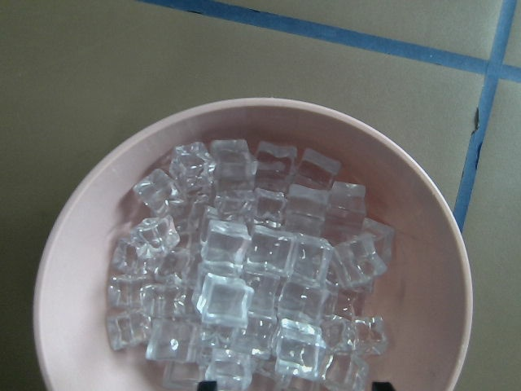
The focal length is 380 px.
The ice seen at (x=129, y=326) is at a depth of 21.7 cm.
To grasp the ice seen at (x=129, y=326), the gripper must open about 2.4 cm.
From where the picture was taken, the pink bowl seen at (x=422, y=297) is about 20.8 cm away.
